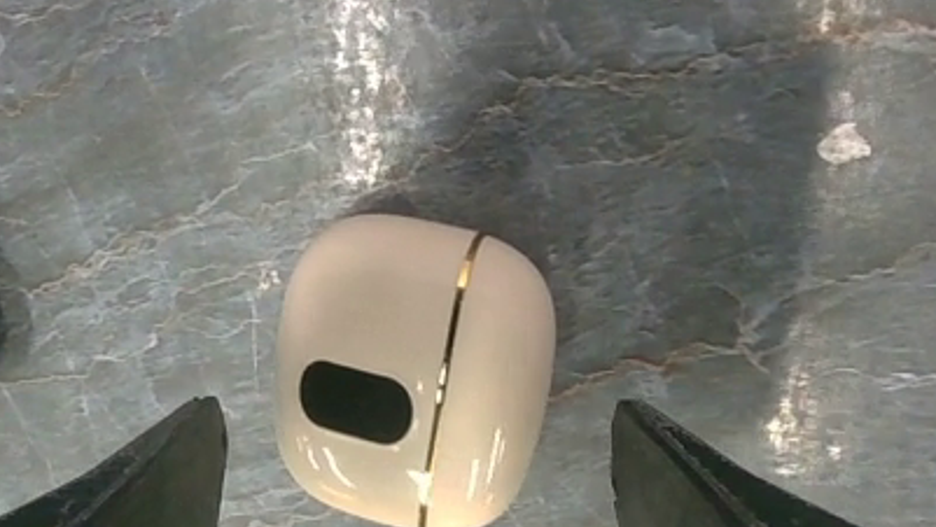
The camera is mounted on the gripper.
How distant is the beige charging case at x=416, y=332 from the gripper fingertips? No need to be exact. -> That's about 19 mm.
